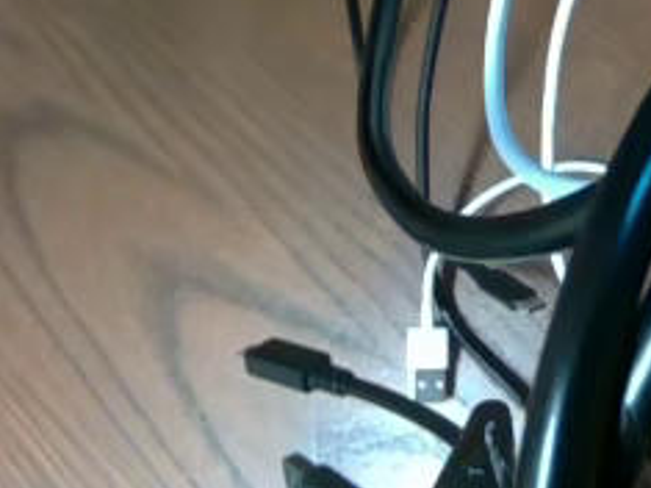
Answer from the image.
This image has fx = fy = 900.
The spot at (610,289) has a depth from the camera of 7.3cm.
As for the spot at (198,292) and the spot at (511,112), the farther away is the spot at (198,292).
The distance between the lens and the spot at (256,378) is 35.5cm.
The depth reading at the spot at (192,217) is 37.7cm.
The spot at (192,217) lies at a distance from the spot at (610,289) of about 31.3cm.
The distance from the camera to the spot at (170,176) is 38.4cm.
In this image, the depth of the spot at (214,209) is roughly 37.2cm.
